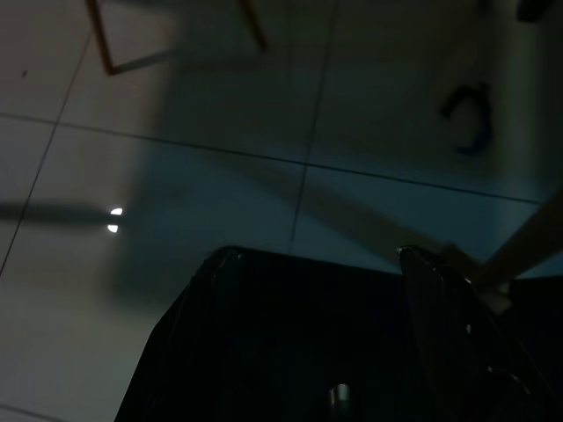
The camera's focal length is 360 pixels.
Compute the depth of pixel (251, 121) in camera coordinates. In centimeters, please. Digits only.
83

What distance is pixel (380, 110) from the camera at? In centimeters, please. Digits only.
83

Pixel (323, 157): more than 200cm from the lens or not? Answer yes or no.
No

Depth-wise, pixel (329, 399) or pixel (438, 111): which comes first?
pixel (329, 399)

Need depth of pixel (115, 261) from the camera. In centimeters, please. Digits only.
76

